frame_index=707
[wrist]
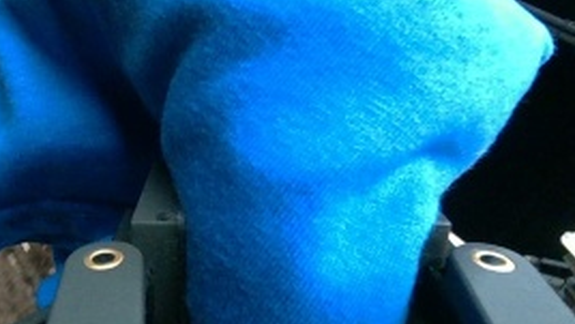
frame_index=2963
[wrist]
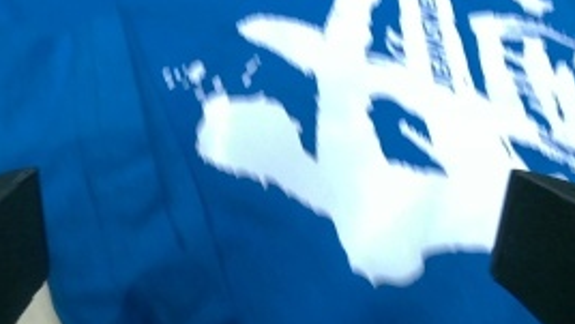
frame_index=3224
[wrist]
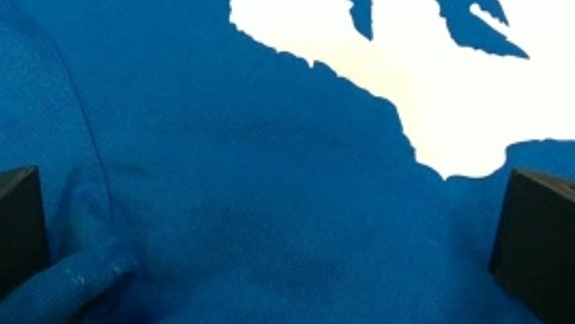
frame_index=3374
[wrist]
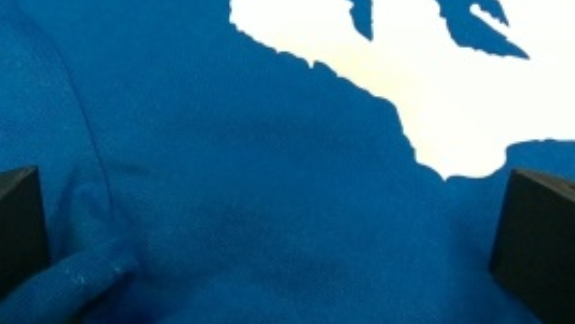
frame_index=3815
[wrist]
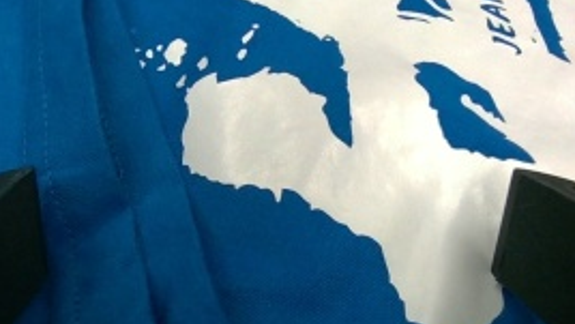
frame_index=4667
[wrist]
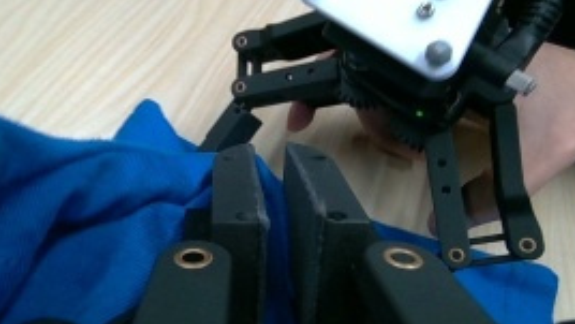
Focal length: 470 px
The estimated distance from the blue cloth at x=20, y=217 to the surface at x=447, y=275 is eleven centimetres.
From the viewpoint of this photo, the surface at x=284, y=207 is eleven centimetres away.
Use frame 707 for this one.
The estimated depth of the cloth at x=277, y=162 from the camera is seven centimetres.
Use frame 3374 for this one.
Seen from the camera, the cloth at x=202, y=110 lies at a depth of nine centimetres.
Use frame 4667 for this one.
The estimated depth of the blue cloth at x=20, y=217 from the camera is twelve centimetres.
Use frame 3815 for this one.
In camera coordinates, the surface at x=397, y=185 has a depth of nine centimetres.
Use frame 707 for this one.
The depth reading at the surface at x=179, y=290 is eight centimetres.
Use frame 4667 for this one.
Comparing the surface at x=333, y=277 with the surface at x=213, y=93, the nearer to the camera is the surface at x=333, y=277.
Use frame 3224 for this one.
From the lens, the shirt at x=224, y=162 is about ten centimetres away.
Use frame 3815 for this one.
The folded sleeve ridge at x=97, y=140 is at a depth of nine centimetres.
